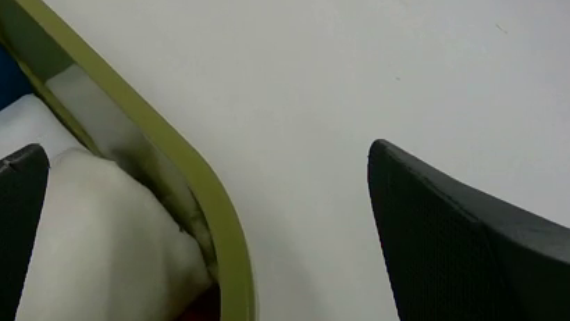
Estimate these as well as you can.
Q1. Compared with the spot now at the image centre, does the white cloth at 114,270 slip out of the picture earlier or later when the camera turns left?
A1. Later.

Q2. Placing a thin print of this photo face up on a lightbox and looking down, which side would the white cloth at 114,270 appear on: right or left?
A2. Left.

